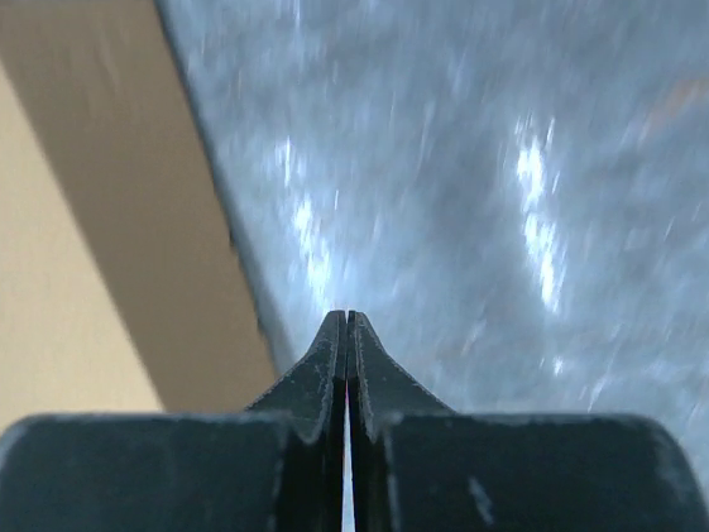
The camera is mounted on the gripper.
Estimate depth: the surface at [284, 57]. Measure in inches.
Roughly 7.2 in
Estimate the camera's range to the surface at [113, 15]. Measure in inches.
Roughly 6.6 in
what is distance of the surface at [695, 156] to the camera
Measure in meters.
Roughly 0.166 m
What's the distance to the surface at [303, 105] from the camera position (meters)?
Roughly 0.188 m
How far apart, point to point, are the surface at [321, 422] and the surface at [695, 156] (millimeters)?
Roughly 163 mm
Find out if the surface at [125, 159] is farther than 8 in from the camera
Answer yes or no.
No
